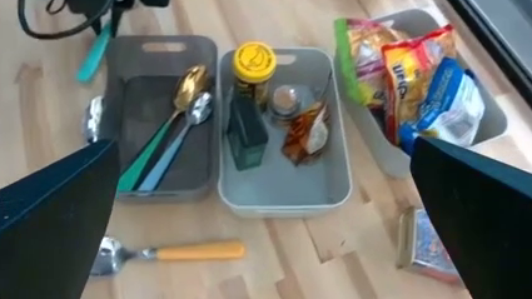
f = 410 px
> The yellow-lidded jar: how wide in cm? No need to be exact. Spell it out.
four centimetres
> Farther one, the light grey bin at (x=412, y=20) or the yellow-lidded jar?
the light grey bin
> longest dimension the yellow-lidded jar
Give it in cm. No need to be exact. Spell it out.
six centimetres
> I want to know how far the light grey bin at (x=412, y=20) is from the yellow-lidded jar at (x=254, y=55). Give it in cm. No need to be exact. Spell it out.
twenty-three centimetres
